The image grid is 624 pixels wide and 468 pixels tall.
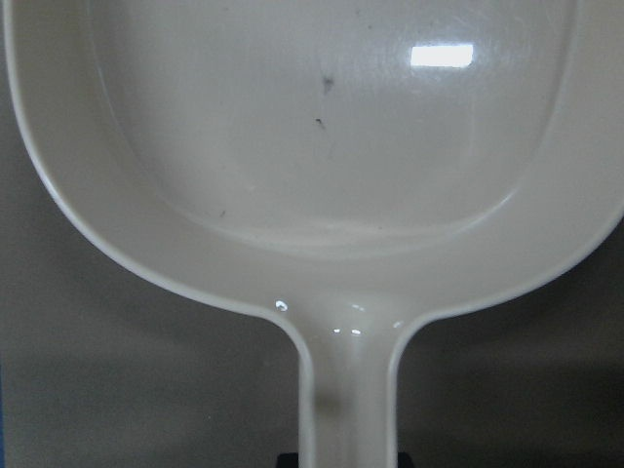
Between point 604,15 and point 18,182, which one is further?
point 18,182

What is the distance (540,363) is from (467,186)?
88mm

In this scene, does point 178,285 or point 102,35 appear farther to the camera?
point 102,35

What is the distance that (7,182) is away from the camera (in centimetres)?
20.1

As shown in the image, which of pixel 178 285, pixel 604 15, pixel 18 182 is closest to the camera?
pixel 178 285

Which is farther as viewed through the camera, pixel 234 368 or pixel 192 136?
pixel 234 368

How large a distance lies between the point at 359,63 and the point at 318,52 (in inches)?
0.69

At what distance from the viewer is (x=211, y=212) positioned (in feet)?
0.620

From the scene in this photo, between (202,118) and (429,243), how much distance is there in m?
0.108

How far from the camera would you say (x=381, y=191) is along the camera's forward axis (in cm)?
19.2

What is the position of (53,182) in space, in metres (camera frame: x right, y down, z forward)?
(-0.090, -0.019, 0.157)

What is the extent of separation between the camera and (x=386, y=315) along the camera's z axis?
162 mm

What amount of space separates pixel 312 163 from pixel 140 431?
0.149 meters

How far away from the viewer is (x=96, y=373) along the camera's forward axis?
8.32 inches

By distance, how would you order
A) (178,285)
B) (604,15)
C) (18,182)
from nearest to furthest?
1. (178,285)
2. (604,15)
3. (18,182)

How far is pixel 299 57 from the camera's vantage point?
187mm

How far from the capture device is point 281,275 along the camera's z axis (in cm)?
17.3

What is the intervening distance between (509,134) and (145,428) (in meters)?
0.212

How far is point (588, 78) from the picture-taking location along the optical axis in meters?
0.184

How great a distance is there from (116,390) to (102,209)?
0.096 m

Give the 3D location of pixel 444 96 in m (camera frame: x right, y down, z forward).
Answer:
(0.055, -0.059, 0.190)

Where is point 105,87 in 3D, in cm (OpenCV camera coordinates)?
(-8.6, -6.2, 18.9)

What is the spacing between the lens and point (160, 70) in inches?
7.43
